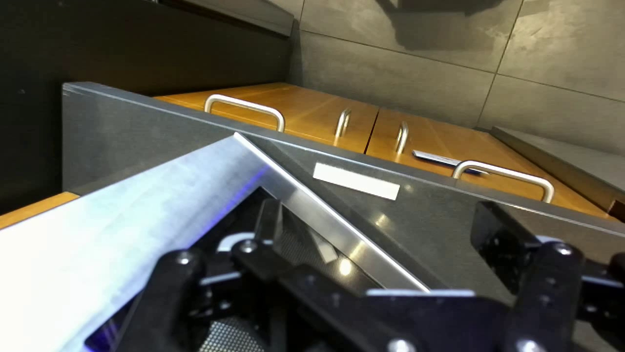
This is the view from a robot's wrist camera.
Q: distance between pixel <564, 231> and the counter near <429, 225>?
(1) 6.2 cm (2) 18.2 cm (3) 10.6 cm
(3)

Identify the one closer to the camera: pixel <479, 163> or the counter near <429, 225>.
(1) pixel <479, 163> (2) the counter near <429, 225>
(2)

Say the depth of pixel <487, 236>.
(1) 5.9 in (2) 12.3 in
(1)

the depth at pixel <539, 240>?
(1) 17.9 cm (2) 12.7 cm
(2)

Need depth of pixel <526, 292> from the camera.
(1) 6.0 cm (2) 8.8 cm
(2)

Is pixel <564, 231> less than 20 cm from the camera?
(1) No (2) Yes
(1)

